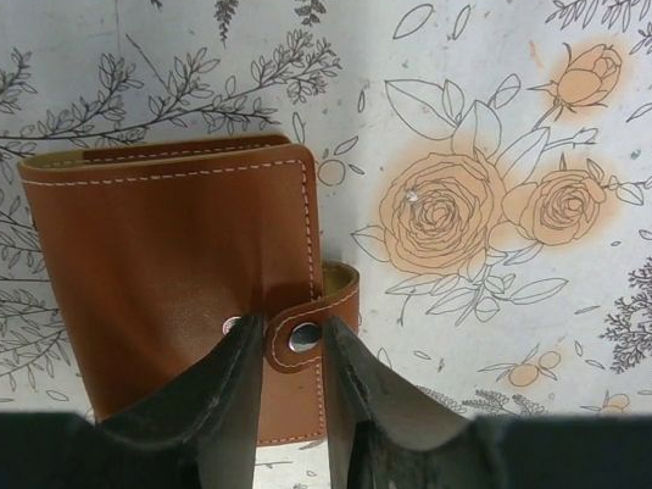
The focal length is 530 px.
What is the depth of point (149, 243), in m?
0.14
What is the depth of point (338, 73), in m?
0.14
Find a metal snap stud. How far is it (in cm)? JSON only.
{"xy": [306, 335], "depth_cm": 15.3}
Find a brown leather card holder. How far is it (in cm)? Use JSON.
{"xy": [177, 223], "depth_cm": 13.5}
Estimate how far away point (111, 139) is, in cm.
14.5
